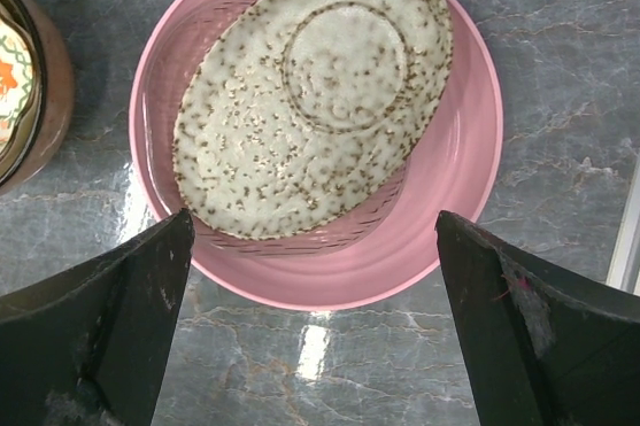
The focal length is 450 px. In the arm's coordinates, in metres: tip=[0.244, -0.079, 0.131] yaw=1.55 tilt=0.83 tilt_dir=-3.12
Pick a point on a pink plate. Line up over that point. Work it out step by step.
Pink plate: pixel (453, 162)
Where the gripper would land: (322, 195)
Error right in the picture ≈ 0.075 m
Error up in the picture ≈ 0.018 m
Picture right, in the arm's axes = (cos(yaw), sin(yaw)) = (cos(1.55), sin(1.55)) = (0.021, 1.000)
Picture up, in the arm's axes = (-sin(yaw), cos(yaw)) = (-1.000, 0.021)
Move = error right × picture right + error up × picture up = 0.075 × (0.021, 1.000) + 0.018 × (-1.000, 0.021) = (-0.016, 0.075) m
New position = tip + move = (0.244, -0.079) + (-0.016, 0.075) = (0.228, -0.004) m
Length of the move = √((-0.016)² + 0.075²) = 0.077 m
Lined up to begin with (within 0.02 m)? 0.077 ≥ 0.02, so no
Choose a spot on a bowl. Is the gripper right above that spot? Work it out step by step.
Bowl: pixel (39, 133)
Where the gripper would land: (322, 195)
Error right in the picture ≈ -0.134 m
Error up in the picture ≈ 0.033 m
Picture right, in the arm's axes = (cos(yaw), sin(yaw)) = (cos(1.55), sin(1.55)) = (0.021, 1.000)
Picture up, in the arm's axes = (-sin(yaw), cos(yaw)) = (-1.000, 0.021)
Move = error right × picture right + error up × picture up = -0.134 × (0.021, 1.000) + 0.033 × (-1.000, 0.021) = (-0.036, -0.133) m
New position = tip + move = (0.244, -0.079) + (-0.036, -0.133) = (0.208, -0.212) m
Length of the move = √((-0.036)² + (-0.133)²) = 0.138 m
Lined up (within 0.02 m)? 0.138 ≥ 0.02, so no
